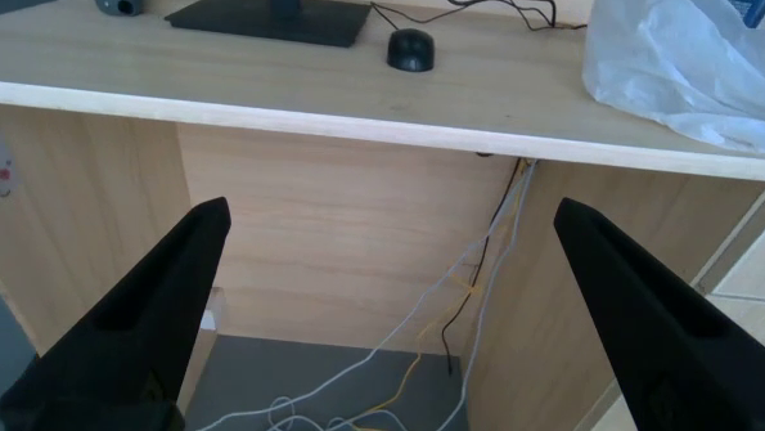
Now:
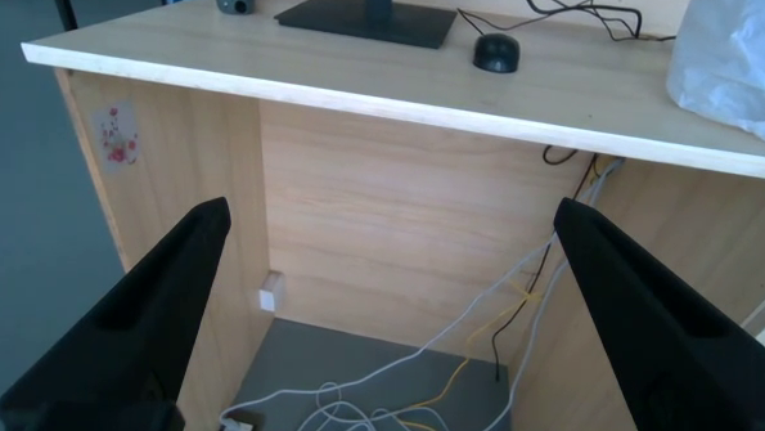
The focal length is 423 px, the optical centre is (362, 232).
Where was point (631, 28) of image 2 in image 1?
[547, 17]
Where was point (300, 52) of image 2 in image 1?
[190, 59]
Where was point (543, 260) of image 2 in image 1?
[483, 252]
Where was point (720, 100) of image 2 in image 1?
[634, 93]
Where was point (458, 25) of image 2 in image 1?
[371, 20]
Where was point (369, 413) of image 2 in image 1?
[325, 424]
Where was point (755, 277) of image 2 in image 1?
[677, 264]
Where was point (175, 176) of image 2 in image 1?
[72, 203]
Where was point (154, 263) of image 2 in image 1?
on the gripper
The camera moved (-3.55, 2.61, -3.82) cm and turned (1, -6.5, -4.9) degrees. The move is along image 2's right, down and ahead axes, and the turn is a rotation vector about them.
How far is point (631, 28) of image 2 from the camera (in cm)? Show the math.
Same point in image 1: (547, 17)
Lens distortion: small
Corrected for the turn = (547, 17) rotated by (-1, 6.5, 4.9) degrees = (624, 33)
Shift in x = 624 − 631 = -7 px, too small to triangulate
Depth ≈ 64.7 cm
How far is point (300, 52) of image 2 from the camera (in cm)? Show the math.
Same point in image 1: (190, 59)
Lens distortion: small
Corrected for the turn = (190, 59) rotated by (-1, 6.5, 4.9) degrees = (259, 62)
Shift in x = 259 − 300 = -41 px
Pixels from centre = 259 − 362 = -103 px
Depth = (focal length × move right − pixels from centre × move ahead) / shift = (423 × (-3.55) − (-103) × (-3.82)) / (-41) = (-1501.65 − 393.46) / (-41) = -1895.11 / (-41) = 46.2 cm
